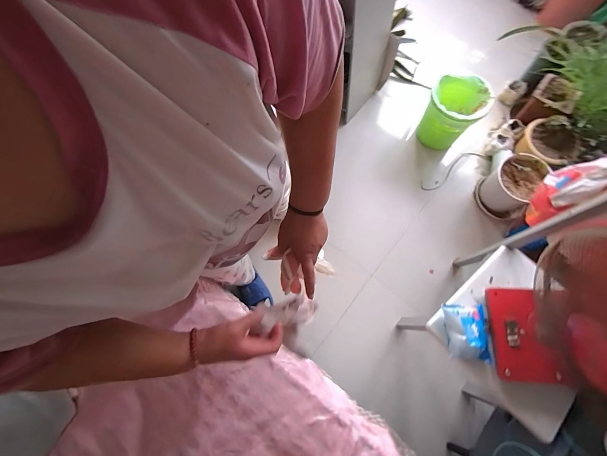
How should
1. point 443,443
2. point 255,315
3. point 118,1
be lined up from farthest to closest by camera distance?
point 443,443 → point 255,315 → point 118,1

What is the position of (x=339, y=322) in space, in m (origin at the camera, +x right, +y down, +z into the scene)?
(0.167, 0.440, 1.328)

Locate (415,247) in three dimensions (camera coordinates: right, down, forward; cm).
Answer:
(54.7, 9.7, 138.8)

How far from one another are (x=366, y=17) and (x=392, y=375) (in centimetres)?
165.6

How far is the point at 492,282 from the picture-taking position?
86.5cm

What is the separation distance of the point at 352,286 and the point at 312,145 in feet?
3.417

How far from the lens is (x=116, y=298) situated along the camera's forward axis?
258 mm

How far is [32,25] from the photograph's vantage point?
0.117 metres

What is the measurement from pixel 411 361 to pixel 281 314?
101.8 centimetres

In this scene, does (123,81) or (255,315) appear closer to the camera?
(123,81)

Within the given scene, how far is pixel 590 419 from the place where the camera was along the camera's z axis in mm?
707

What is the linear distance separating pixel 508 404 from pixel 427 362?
1.601 feet

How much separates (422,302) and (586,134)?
0.988 meters

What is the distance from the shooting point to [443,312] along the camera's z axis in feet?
2.740

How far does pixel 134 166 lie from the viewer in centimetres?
18.3

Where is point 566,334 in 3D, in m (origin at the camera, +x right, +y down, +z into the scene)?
(0.587, 0.238, 0.637)

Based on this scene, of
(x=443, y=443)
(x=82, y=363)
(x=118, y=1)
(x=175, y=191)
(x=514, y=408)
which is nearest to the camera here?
(x=118, y=1)

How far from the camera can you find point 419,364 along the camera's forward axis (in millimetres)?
1267

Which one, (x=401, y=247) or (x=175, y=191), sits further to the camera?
(x=401, y=247)

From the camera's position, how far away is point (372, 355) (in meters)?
1.286

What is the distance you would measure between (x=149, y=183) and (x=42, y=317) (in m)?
0.155

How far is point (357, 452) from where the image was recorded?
712mm
